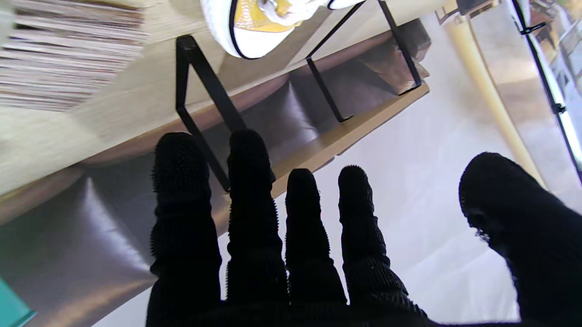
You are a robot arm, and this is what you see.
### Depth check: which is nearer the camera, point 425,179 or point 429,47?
point 425,179

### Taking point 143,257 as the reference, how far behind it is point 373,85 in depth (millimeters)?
225 millimeters

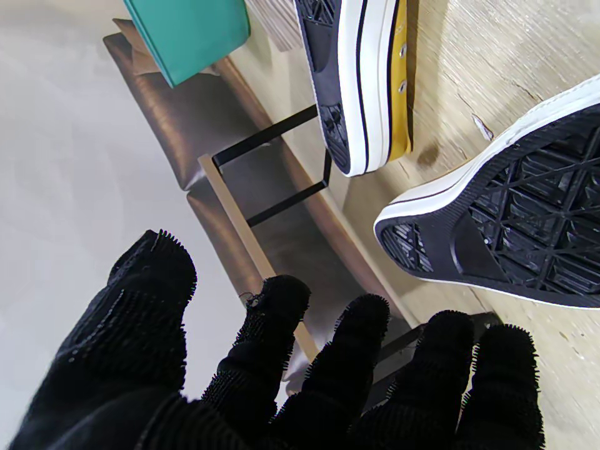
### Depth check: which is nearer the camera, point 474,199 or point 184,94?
point 474,199

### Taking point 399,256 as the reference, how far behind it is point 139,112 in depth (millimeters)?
409 millimeters

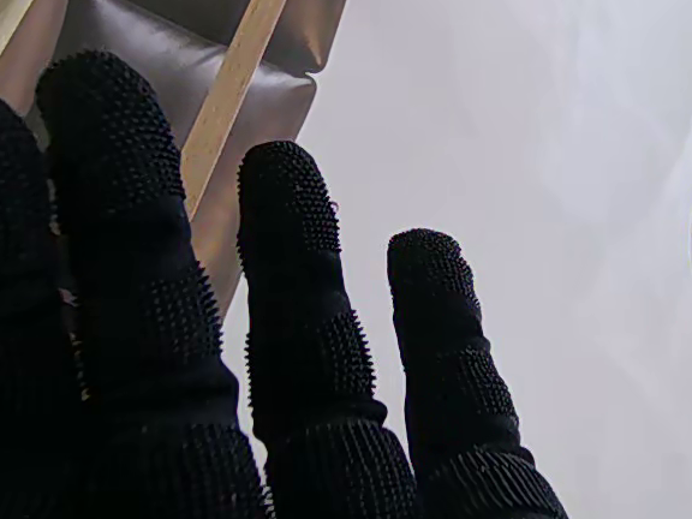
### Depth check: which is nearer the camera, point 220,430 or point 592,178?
point 220,430

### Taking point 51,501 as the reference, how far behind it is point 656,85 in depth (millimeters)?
496 millimeters

